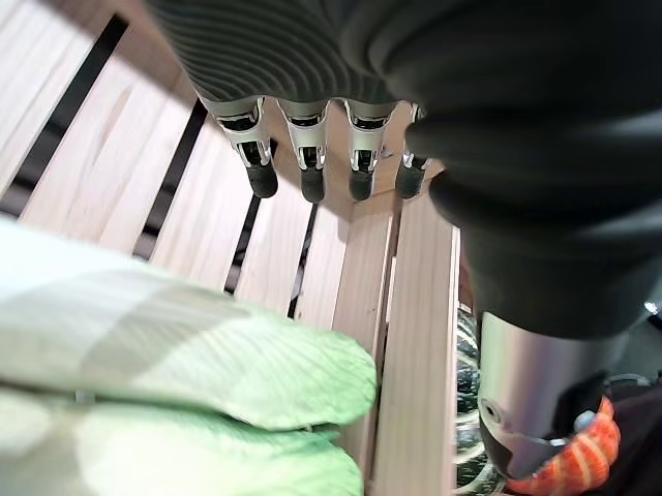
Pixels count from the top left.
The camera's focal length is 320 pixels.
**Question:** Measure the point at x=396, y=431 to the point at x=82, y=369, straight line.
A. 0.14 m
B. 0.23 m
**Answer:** B

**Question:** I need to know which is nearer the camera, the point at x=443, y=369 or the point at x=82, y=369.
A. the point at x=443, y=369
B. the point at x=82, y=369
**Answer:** B

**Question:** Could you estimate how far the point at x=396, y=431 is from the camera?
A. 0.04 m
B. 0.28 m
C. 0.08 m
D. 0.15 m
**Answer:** B

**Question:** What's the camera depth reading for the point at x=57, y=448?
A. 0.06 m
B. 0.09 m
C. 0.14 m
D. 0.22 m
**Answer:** C

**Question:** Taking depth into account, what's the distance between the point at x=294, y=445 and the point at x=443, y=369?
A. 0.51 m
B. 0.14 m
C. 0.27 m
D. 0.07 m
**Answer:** B

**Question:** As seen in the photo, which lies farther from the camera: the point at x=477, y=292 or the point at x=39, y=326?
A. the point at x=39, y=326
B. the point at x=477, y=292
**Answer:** A

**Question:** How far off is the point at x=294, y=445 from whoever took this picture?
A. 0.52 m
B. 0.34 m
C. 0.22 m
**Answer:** C

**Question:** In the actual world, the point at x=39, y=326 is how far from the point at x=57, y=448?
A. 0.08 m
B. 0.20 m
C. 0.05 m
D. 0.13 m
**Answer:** C

